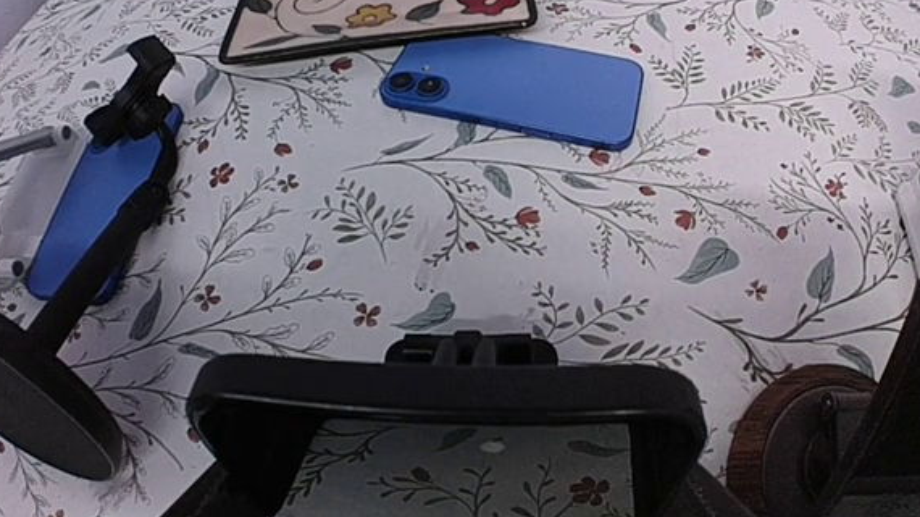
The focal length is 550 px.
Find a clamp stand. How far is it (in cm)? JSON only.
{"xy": [0, 367], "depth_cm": 13.8}
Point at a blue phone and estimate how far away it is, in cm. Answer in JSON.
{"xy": [543, 91], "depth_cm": 30.0}
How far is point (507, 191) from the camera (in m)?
0.270
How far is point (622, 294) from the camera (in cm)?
23.0
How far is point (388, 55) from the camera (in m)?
0.344
